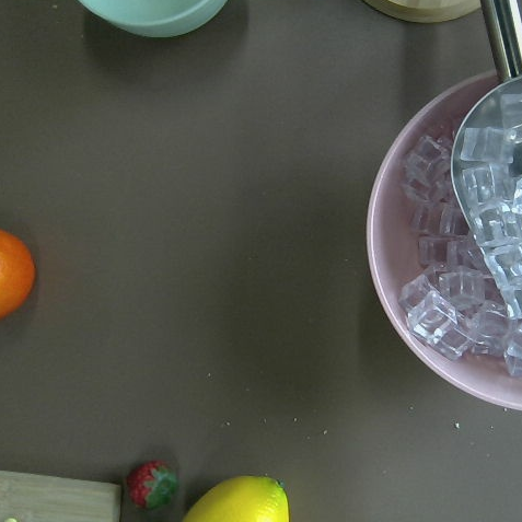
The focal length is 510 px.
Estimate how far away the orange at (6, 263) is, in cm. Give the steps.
True span ≈ 6.2 cm
Edges: (6, 232), (6, 315)
Apparent span = 315 - 232 = 83 px
Depth = focal length * true span / apparent span = 510 * 6.2 / 83 = 38.1 cm
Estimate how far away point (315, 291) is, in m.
0.390
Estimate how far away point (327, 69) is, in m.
0.403
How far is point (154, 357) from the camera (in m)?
0.392
